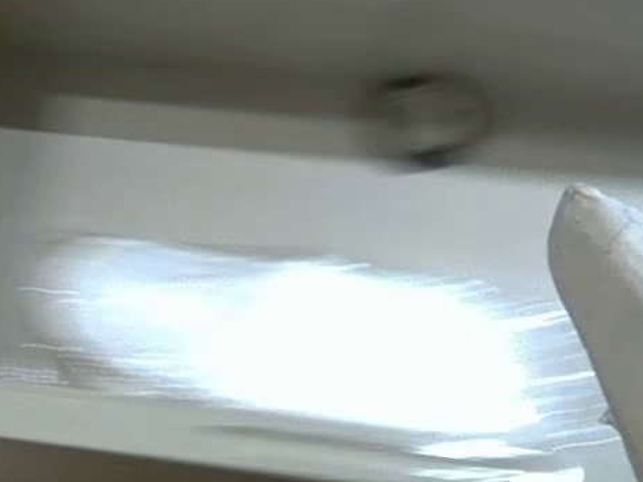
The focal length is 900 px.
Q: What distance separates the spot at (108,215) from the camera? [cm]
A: Maybe 59.2cm.
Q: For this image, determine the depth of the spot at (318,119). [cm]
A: The spot at (318,119) sits about 62.3cm away.
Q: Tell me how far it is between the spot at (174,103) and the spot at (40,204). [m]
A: Roughly 0.118m in a straight line.
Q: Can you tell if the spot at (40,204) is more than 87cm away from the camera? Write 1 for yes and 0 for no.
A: 0
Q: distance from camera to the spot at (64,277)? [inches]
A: 22.4in, roughly.
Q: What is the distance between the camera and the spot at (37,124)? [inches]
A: About 24.2in from the camera.
